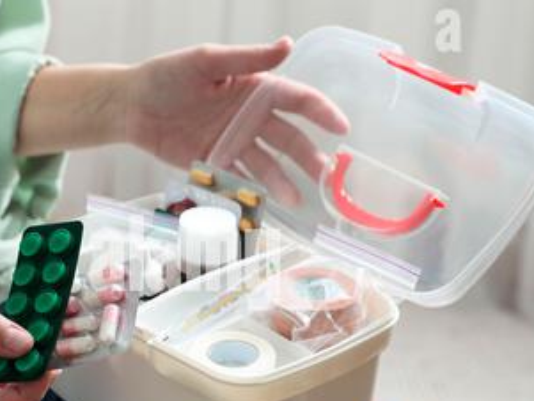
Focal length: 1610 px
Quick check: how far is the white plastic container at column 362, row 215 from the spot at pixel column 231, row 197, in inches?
Around 4.2 in.

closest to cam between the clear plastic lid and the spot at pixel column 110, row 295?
The spot at pixel column 110, row 295.

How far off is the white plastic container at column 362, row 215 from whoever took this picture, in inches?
Around 45.8 in.

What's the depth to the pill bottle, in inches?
Around 42.1 in.

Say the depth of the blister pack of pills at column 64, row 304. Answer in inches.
Around 39.0 in.

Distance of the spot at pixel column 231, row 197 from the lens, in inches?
Around 44.1 in.

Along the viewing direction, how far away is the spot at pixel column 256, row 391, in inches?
Around 37.9 in.

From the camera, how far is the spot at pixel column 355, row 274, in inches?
Around 42.3 in.

